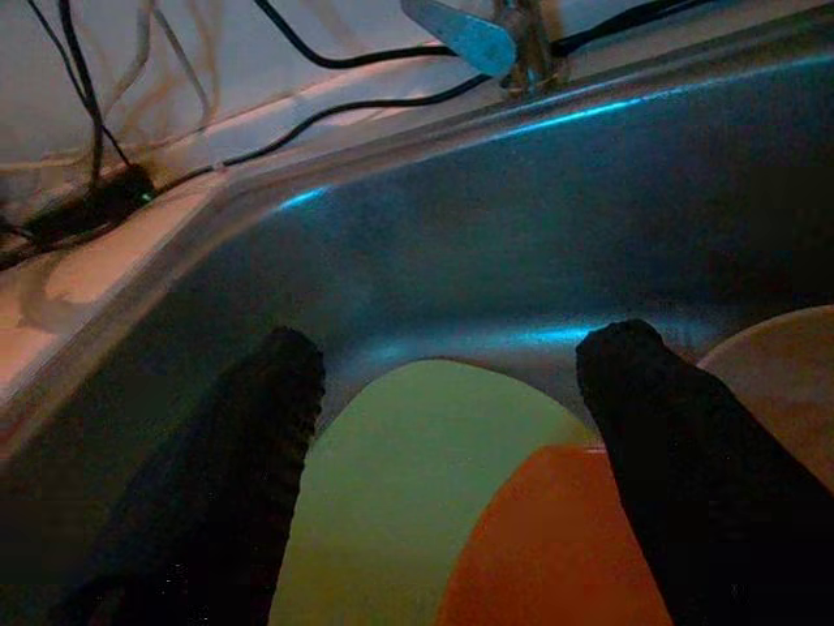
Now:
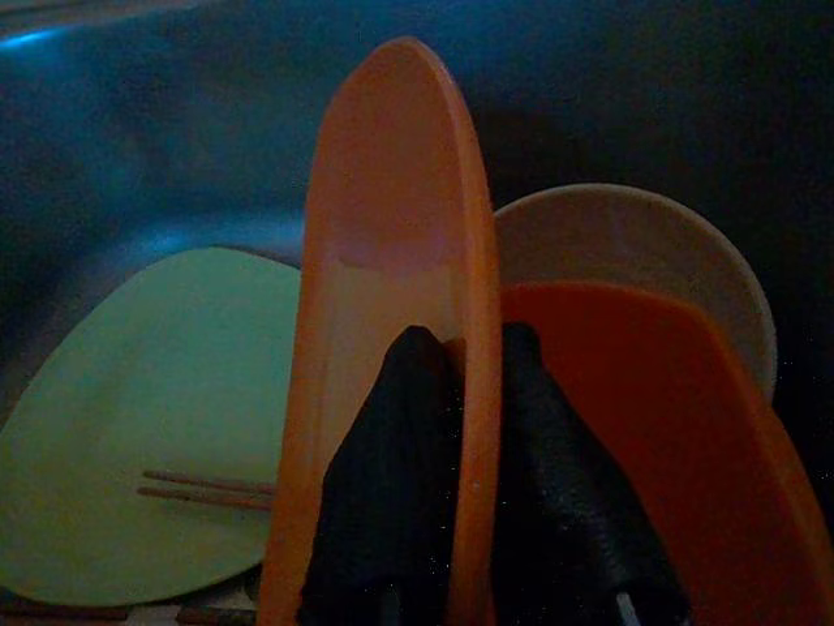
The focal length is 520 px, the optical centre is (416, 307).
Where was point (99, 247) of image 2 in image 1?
[337, 357]
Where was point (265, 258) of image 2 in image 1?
[479, 366]
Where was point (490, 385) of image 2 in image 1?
moved
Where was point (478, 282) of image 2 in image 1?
moved
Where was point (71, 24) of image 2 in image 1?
[329, 184]
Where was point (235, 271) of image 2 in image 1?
[452, 379]
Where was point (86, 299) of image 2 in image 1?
[327, 403]
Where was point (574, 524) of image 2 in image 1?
on the gripper
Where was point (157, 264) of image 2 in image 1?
[383, 371]
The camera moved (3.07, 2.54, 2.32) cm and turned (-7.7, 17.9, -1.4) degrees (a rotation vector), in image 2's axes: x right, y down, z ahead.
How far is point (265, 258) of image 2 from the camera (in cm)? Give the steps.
In image 1: (479, 366)
Lens distortion: small
With the camera's turn undone = (479, 366) rotated by (7.7, -17.9, 1.4) degrees = (314, 295)
Parallax in x = 314 - 265 = 49 px
Pixels from centre = 314 - 416 = -102 px
Depth = (focal length * move right - pixels from centre * move ahead) / parallax = (520 * 3.07 - (-102) * 2.32) / 49 = (1596.4 - (-236.64)) / 49 = 1833.04 / 49 = 37.4 cm
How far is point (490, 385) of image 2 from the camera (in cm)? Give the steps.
In image 1: it moved, so can't triangulate
Depth ≈ 6.6 cm
